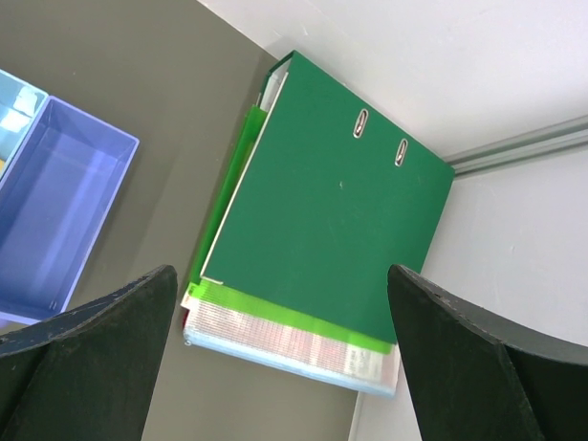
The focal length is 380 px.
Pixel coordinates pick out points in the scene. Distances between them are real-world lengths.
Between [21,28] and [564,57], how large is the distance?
542 millimetres

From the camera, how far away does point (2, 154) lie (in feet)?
1.06

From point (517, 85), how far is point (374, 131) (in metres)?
0.17

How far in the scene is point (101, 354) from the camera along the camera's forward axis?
0.09 meters

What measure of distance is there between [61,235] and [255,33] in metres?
0.34

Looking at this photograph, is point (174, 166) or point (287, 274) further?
point (287, 274)

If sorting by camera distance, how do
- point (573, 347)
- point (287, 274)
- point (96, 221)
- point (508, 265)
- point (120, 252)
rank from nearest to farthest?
point (573, 347) < point (96, 221) < point (120, 252) < point (287, 274) < point (508, 265)

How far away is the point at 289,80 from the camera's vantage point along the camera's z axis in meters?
0.43

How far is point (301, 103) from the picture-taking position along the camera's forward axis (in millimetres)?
445

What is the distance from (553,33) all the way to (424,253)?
31.2 centimetres

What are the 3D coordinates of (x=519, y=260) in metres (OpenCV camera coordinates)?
(0.288, 0.051, 0.476)

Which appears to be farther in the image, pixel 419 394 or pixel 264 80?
pixel 264 80

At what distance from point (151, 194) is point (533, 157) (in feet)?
1.64

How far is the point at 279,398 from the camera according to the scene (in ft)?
1.48

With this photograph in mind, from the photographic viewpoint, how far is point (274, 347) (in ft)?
1.43

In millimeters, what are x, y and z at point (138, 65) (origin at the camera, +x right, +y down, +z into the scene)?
(-170, -169, 405)

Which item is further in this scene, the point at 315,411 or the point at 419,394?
the point at 315,411

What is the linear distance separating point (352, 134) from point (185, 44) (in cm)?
23.0

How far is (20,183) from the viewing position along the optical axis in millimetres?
328

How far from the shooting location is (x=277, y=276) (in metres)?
0.44

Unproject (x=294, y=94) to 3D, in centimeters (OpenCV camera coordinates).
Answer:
(0.0, -14.8, 43.9)

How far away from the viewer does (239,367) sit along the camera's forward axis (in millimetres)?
427

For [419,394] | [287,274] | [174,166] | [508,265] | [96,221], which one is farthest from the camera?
[508,265]
